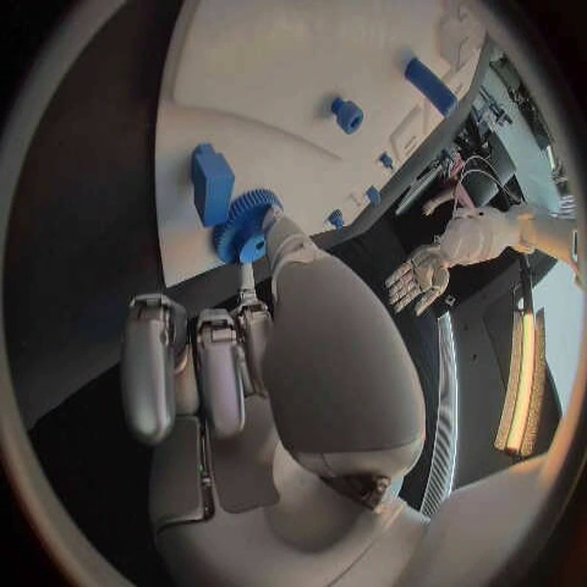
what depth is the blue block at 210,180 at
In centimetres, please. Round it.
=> 5cm
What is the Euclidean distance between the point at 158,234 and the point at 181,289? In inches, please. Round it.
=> 3in
